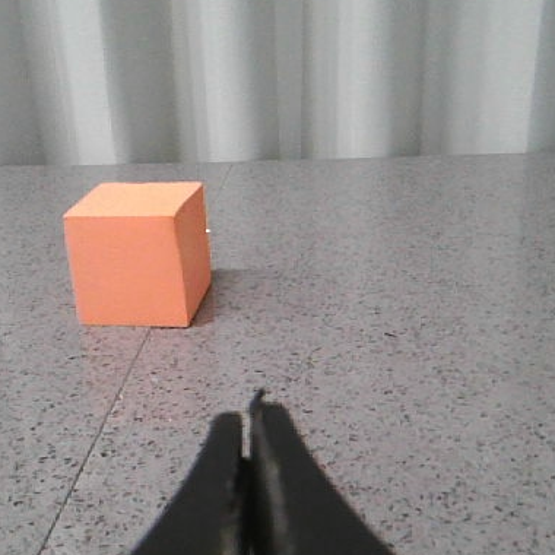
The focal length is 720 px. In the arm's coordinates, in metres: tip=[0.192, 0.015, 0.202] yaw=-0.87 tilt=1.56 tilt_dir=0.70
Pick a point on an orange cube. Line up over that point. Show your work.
Orange cube: at (136, 251)
Spot straight below the gripper: below the picture
Offset right in the picture ≈ -0.060 m
Offset up in the picture ≈ 0.245 m
Picture right, in the arm's axes = (cos(yaw), sin(yaw)) = (cos(-0.87), sin(-0.87)) = (0.645, -0.764)
Picture up, in the arm's axes = (-sin(yaw), cos(yaw)) = (0.764, 0.645)
Move = offset right × picture right + offset up × picture up = -0.060 × (0.645, -0.764) + 0.245 × (0.764, 0.645) = (0.148, 0.204) m
Target = tip + move = (0.192, 0.015) + (0.148, 0.204) = (0.340, 0.219) m
Length of the move = √(0.148² + 0.204²) = 0.252 m
Lined up already (within 0.02 m)? 0.252 ≥ 0.02, so no
